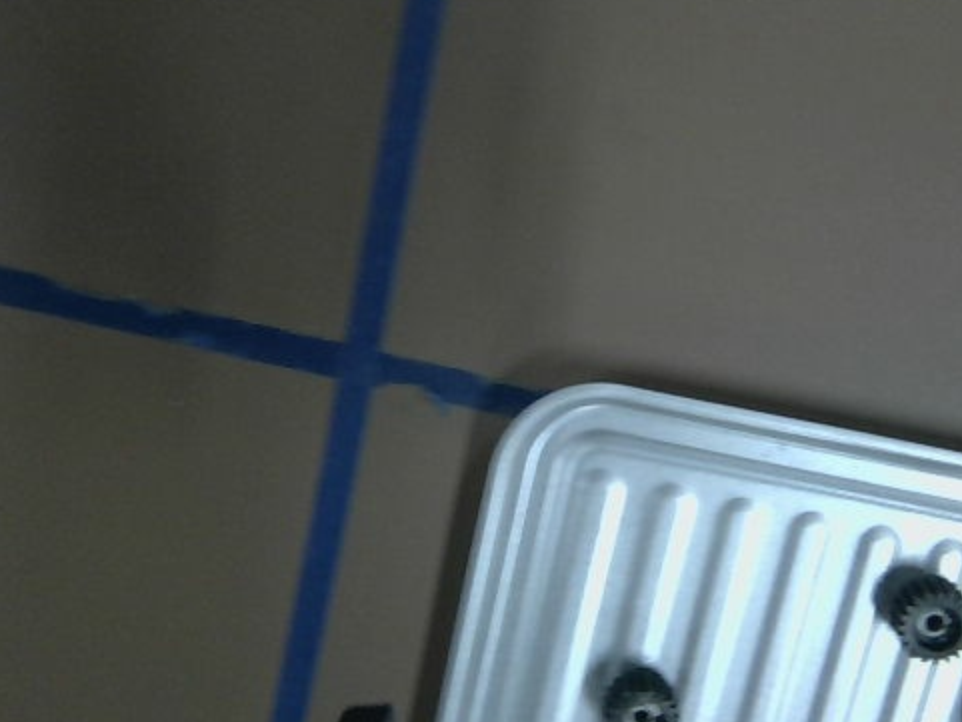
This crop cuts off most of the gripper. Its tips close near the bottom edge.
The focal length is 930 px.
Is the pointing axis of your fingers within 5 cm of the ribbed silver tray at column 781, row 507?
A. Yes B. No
A

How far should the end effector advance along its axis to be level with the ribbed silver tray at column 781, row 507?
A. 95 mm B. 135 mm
A

